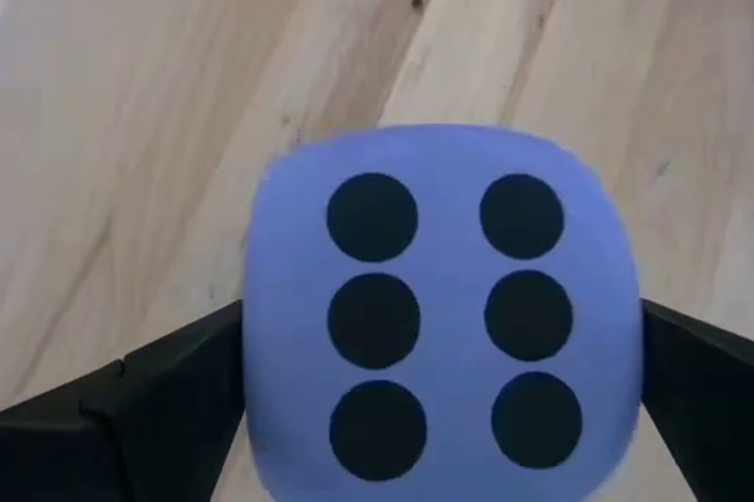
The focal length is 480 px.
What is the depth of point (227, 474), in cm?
14.4
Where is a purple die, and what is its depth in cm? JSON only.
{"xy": [443, 353], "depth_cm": 8.4}
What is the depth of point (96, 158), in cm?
15.1
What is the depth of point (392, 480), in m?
0.08
